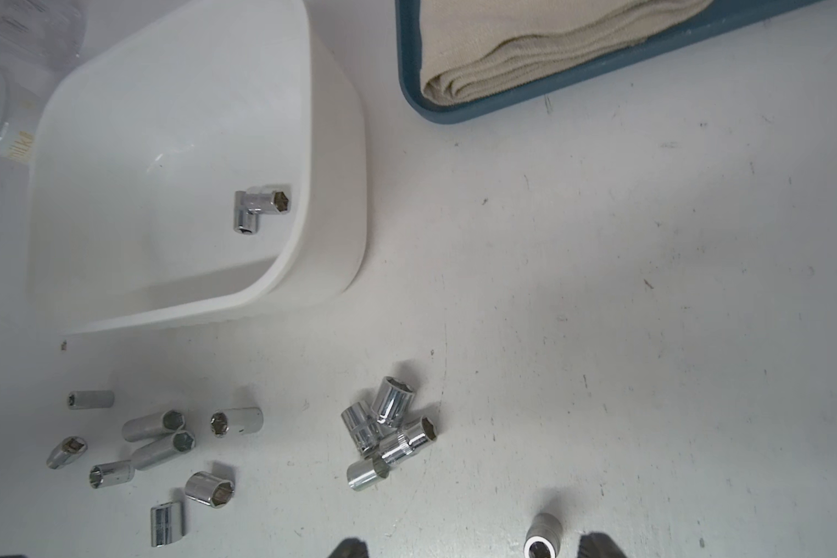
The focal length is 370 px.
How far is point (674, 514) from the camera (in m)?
0.16
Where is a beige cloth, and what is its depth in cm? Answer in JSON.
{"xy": [497, 41], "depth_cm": 17.9}
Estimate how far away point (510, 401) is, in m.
0.19
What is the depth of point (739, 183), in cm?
15.9
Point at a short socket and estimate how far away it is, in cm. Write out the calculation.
Location: (208, 490)
Endpoints: (187, 481), (231, 498)
Size in the image = √((231 − 187)² + (498 − 481)²) = 47 px
Real size ≈ 3.0 cm
Depth = focal length × real size ÷ size in the image = 370 × 3.0 ÷ 47 = 23.6 cm
